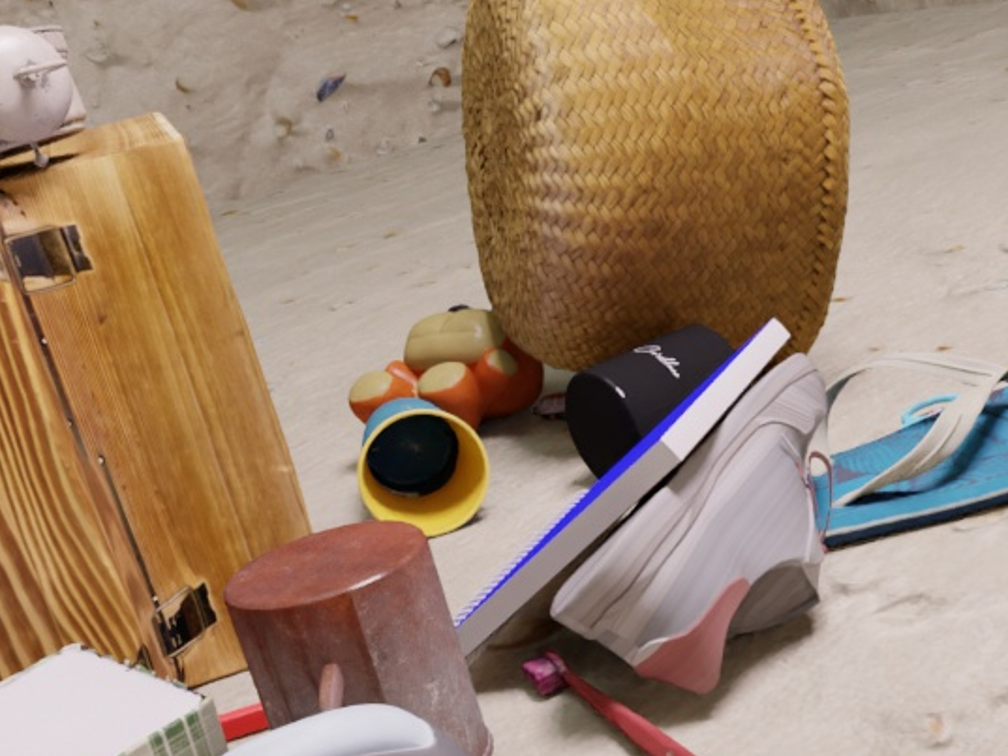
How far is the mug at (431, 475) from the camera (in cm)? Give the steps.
Edge pixels: (424, 400), (425, 535)
True span across the line of sight ~ 8.5 cm
Span in the image = sqrt((425 - 424)**2 + (535 - 400)**2) = 135 px
Focal length ~ 1720 px
Distance = focal length * true span / span in the image = 1720 * 8.5 / 135 = 108.3 cm
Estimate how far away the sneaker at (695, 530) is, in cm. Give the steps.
Edge pixels: (818, 371), (569, 631)
True span across the line of sight ~ 17.1 cm
Span in the image = sqrt((818 - 569)**2 + (631 - 371)**2) = 360 px
Distance = focal length * true span / span in the image = 1720 * 17.1 / 360 = 81.7 cm
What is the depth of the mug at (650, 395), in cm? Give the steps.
Edge pixels: (577, 451), (712, 329)
True span across the line of sight ~ 11.0 cm
Span in the image = sqrt((712 - 577)**2 + (451 - 329)**2) = 182 px
Distance = focal length * true span / span in the image = 1720 * 11.0 / 182 = 104.0 cm
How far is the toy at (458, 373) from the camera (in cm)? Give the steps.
Edge pixels: (351, 387), (539, 396)
True span across the line of sight ~ 13.4 cm
Span in the image = sqrt((539 - 351)**2 + (396 - 387)**2) = 188 px
Distance = focal length * true span / span in the image = 1720 * 13.4 / 188 = 122.6 cm
